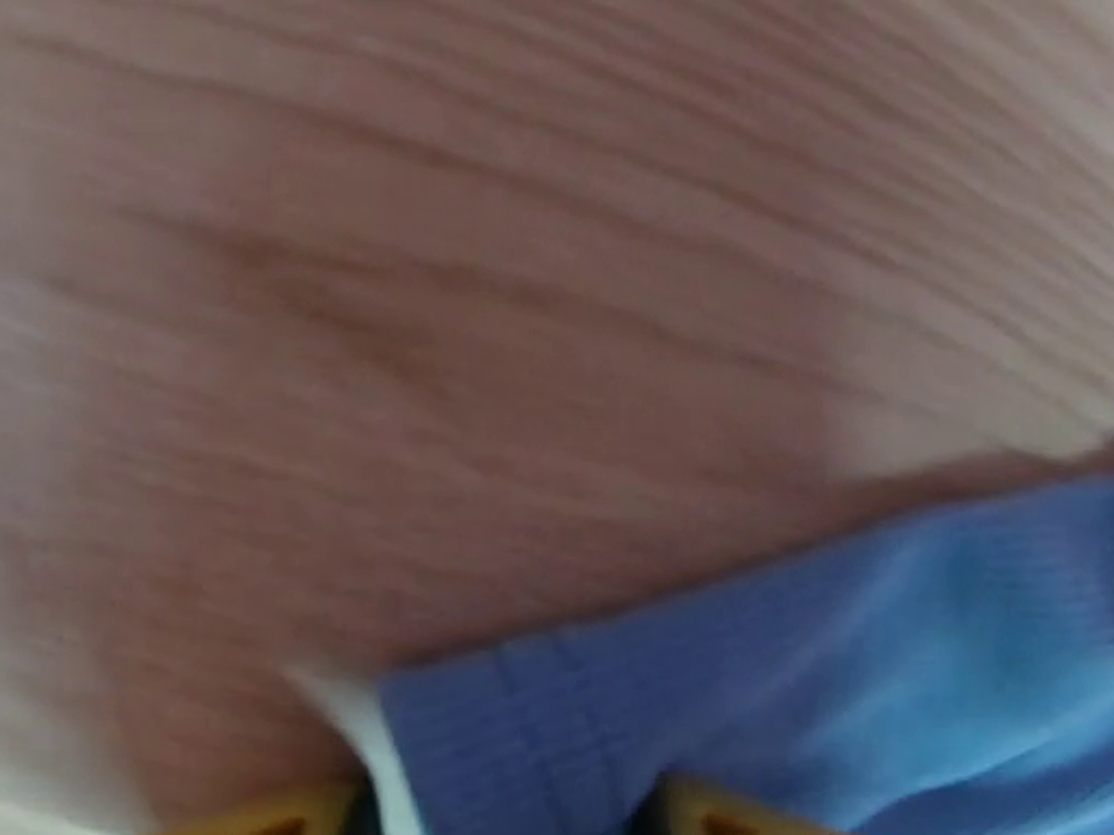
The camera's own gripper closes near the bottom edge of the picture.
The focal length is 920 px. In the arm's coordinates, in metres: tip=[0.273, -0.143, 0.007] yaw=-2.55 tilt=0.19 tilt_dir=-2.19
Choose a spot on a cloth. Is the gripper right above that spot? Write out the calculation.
Cloth: at (1069, 692)
Where the gripper would land: (513, 813)
Gap right in the image ≈ 0.066 m
Gap up in the image ≈ 0.010 m
Image right, in the arm's axes = (cos(yaw), sin(yaw)) = (cos(-2.55), sin(-2.55)) = (-0.830, -0.558)
Image up, in the arm's axes = (-sin(yaw), cos(yaw)) = (0.558, -0.830)
Move = gap right × image right + gap up × image up = 0.066 × (-0.830, -0.558) + 0.010 × (0.558, -0.830) = (-0.049, -0.045) m
Target = tip + move = (0.273, -0.143) + (-0.049, -0.045) = (0.224, -0.188) m
Length of the move = √((-0.049)² + (-0.045)²) = 0.067 m
Lined up (within 0.02 m)? 0.067 ≥ 0.02, so no
